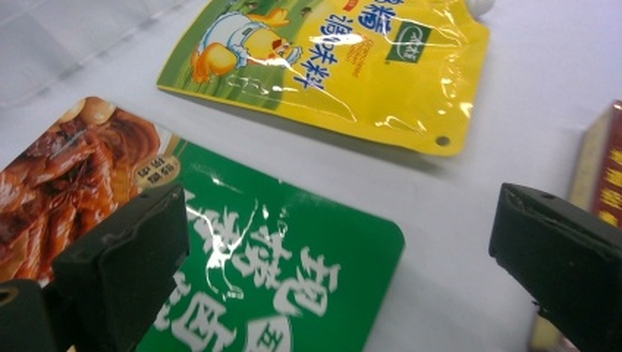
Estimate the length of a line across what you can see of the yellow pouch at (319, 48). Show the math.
Actual span ≈ 19.8 cm
Endpoints: (193, 19), (477, 84)
Span in the image = √((477 - 193)² + (84 - 19)²) = 291 px
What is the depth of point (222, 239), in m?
0.149
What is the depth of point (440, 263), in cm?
14.2
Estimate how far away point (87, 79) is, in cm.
23.7
